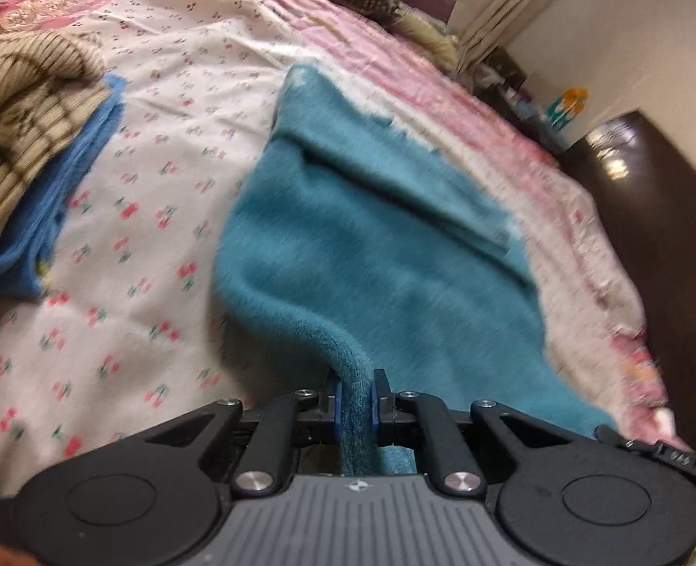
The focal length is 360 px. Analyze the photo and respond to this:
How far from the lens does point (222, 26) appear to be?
37.3 centimetres

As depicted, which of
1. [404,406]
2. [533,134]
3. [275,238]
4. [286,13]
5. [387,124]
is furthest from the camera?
[533,134]

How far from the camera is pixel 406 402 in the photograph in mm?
104

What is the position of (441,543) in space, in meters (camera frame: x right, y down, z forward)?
(0.014, 0.040, 0.043)

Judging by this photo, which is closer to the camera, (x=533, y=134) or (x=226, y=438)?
(x=226, y=438)

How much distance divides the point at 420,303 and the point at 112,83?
1.070 ft

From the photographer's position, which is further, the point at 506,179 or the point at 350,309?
the point at 506,179

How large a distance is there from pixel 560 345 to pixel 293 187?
448 millimetres

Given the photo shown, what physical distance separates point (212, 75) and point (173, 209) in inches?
8.50

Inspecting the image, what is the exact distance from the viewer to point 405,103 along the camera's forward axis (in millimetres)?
633

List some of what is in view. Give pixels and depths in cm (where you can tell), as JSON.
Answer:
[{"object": "blue cloth", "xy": [55, 201]}, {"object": "striped beige garment", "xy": [17, 121]}, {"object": "bed", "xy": [131, 163], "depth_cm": 21.5}]

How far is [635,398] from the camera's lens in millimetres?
633

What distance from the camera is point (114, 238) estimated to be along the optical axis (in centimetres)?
18.8

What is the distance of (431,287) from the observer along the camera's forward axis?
1.074ft

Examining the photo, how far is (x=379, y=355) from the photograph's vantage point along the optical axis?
10.05 inches

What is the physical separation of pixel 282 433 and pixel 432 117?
74.5cm

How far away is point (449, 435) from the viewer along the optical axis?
3.01 inches

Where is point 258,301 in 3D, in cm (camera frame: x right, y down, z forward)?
(-4.5, 0.9, 17.7)
